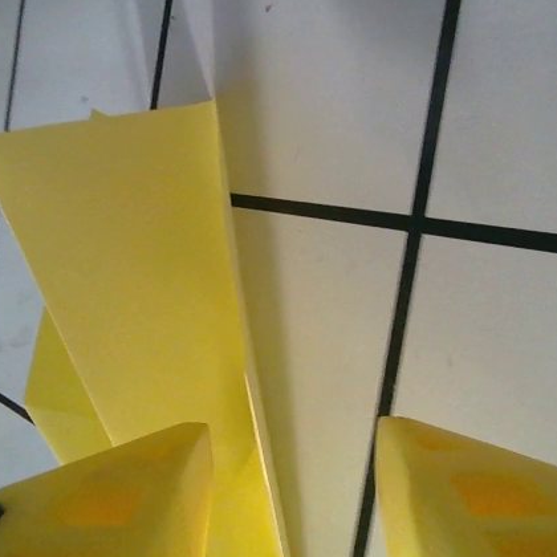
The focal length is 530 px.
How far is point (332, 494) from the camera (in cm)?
13.4
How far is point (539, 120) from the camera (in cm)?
11.0
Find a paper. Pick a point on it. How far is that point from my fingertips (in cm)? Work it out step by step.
Where the fingertips would meet: at (291, 448), depth ≈ 9.3 cm
Paper: at (116, 202), depth ≈ 12.2 cm
Ahead = object depth − fingertip depth = 12.2 − 9.3 = 2.9 cm
Right of the fingertips ≈ -4.0 cm
Down from the fingertips ≈ -4.7 cm
Total distance = √(ahead² + right² + down²) = √(2.9² + (-4.0)² + (-4.7)²) = 6.8 cm
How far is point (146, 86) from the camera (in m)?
0.183
